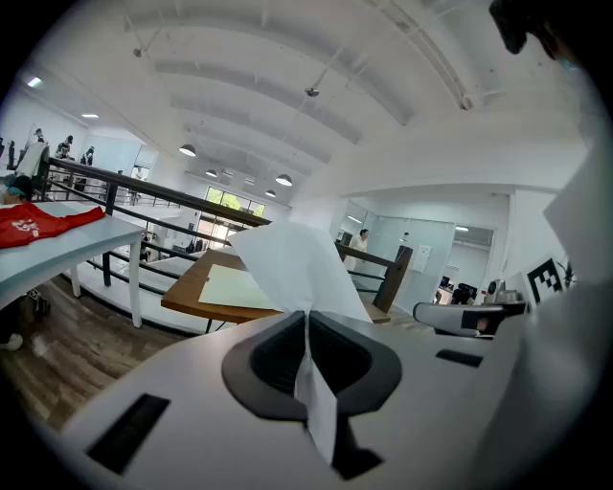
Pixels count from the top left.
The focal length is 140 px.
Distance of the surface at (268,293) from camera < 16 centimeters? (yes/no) yes
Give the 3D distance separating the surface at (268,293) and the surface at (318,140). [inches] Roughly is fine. Best guess: 174 inches.
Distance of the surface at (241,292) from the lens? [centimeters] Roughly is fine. It's roughly 49 centimeters from the lens.
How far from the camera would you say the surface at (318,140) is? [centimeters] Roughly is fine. 347 centimeters, roughly.
